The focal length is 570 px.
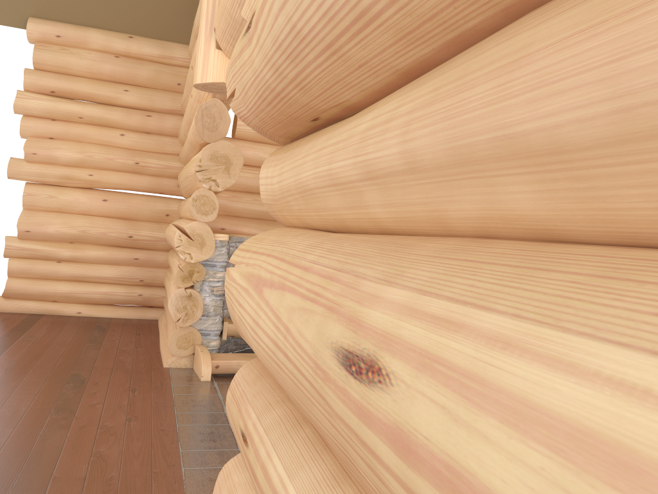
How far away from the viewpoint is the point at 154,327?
8431 mm

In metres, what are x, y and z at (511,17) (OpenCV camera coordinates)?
(0.26, -0.33, 0.82)

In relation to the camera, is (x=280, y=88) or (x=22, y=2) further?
(x=22, y=2)

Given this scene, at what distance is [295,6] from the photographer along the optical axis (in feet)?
4.09

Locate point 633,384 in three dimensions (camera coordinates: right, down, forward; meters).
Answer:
(0.20, 0.09, 0.37)

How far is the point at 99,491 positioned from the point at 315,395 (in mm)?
3003

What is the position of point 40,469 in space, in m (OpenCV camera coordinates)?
(-1.79, 1.38, 3.53)

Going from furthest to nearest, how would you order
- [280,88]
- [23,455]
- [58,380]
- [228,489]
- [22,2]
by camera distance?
[22,2] → [58,380] → [23,455] → [228,489] → [280,88]

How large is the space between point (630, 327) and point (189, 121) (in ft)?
22.9

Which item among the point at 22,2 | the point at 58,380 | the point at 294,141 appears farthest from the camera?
the point at 22,2

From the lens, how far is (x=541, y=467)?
398 millimetres

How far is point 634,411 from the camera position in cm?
36

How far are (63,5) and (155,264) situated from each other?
405cm

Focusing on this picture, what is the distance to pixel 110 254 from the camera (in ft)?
29.0

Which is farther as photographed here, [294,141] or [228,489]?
[294,141]

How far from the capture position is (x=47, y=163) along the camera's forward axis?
858 cm

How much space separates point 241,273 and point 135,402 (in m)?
3.76

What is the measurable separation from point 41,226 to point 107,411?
4.87 m

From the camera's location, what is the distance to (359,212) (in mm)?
1225

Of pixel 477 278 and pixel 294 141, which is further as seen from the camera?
pixel 294 141

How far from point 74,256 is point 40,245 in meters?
0.50

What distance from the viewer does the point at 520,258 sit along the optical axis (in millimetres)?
628

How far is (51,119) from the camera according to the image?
28.1 feet
